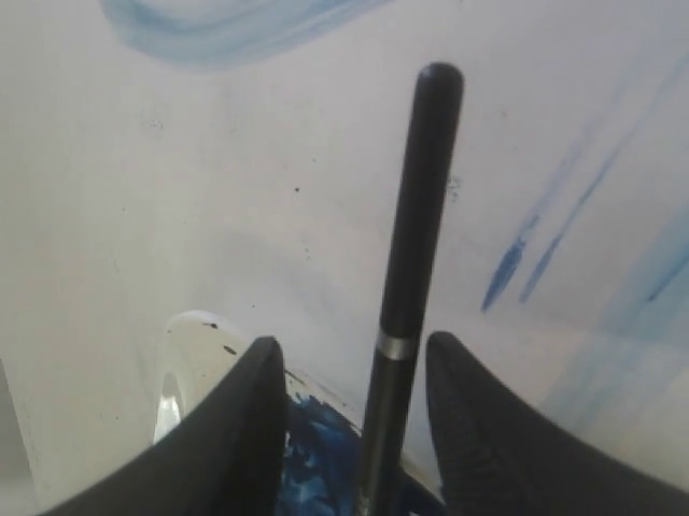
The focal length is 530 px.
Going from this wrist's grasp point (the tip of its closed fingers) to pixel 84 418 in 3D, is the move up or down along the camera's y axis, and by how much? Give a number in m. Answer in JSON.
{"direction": "down", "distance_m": 0.090}

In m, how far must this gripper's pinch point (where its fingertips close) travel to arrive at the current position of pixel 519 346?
0.043

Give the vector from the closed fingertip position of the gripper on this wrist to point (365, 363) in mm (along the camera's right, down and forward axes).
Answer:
(5, 7, 48)

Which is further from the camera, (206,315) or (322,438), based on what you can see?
(206,315)

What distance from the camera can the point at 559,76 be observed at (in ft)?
0.357

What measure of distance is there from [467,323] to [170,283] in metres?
0.148

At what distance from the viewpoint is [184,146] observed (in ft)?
0.665

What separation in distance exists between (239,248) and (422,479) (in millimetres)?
100

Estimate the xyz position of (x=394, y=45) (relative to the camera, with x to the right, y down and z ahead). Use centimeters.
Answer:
(1.3, -4.7, 13.2)

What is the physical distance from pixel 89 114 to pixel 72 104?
0.055ft

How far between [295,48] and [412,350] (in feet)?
0.301

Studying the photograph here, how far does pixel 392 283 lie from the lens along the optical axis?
0.471 ft

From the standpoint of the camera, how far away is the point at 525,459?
70mm

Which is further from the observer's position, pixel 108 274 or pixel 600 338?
pixel 108 274

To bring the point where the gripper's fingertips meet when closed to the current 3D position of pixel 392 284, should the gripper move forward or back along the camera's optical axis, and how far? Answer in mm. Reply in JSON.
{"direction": "forward", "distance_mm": 24}

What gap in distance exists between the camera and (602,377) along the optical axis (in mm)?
119

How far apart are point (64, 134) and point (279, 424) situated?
0.223 meters

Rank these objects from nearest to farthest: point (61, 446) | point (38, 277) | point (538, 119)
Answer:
point (538, 119)
point (38, 277)
point (61, 446)

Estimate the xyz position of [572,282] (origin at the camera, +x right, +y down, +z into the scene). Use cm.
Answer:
(5.0, 1.0, 11.8)

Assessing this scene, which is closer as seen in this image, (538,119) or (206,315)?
(538,119)

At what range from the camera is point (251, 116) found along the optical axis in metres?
0.174

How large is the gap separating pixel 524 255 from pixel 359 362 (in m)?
0.070

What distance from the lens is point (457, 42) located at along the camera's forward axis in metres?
0.121

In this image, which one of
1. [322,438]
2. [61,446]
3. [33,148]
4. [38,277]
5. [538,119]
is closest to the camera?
[538,119]

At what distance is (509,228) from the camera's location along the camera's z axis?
0.124 meters

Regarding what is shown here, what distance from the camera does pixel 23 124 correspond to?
0.989 ft

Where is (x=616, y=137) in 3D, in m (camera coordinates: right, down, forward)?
(0.053, -0.019, 0.105)
